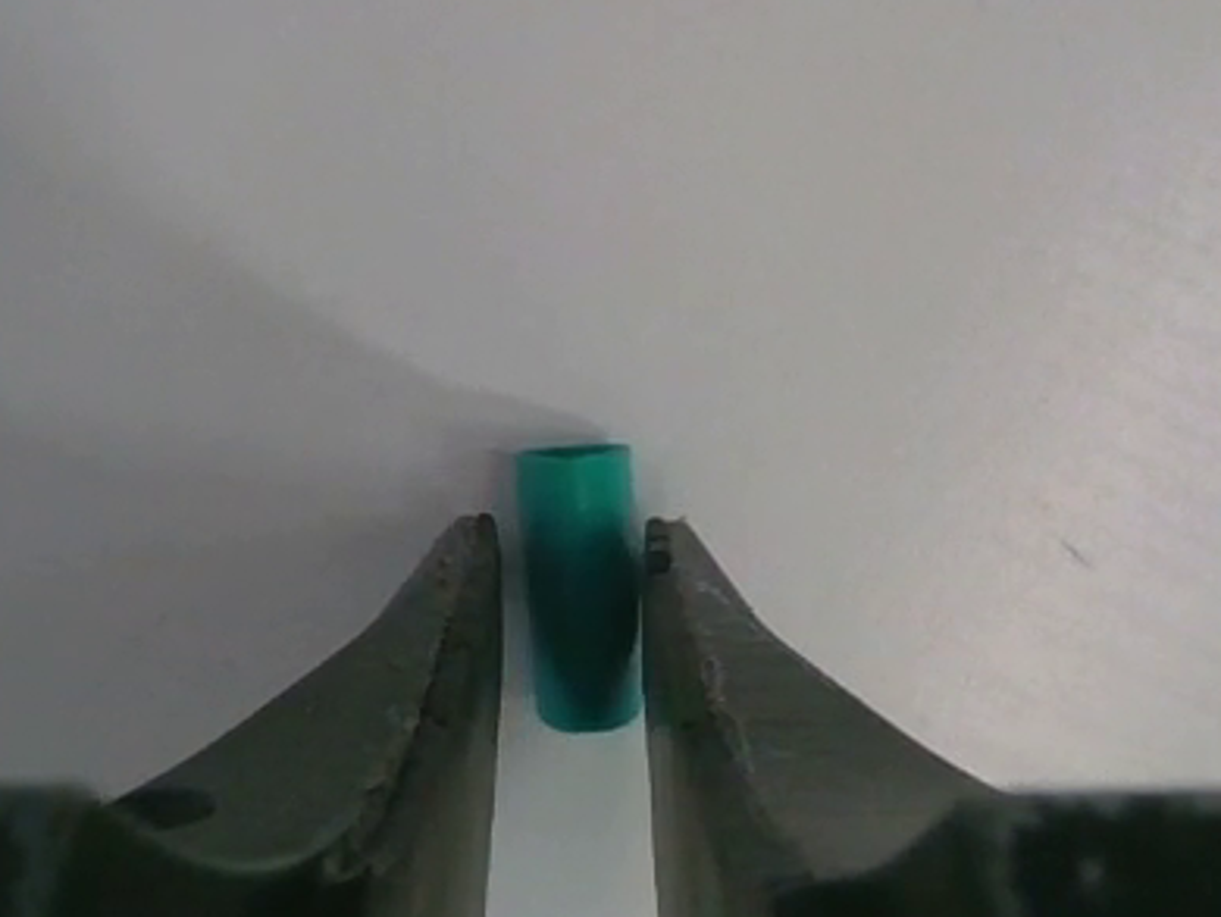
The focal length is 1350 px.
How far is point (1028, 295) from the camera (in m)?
0.151
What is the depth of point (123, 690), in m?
0.153
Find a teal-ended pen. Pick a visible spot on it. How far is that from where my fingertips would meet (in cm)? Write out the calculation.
Where the fingertips would meet: at (571, 548), depth ≈ 14.9 cm
Teal-ended pen: at (574, 483), depth ≈ 14.6 cm
Ahead = object depth - fingertip depth = 14.6 - 14.9 = -0.3 cm
Right of the fingertips ≈ 0.0 cm
Down from the fingertips ≈ -0.7 cm
Distance = √(ahead² + right² + down²) = √((-0.3)² + 0.0² + (-0.7)²) = 0.8 cm
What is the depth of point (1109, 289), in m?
0.151
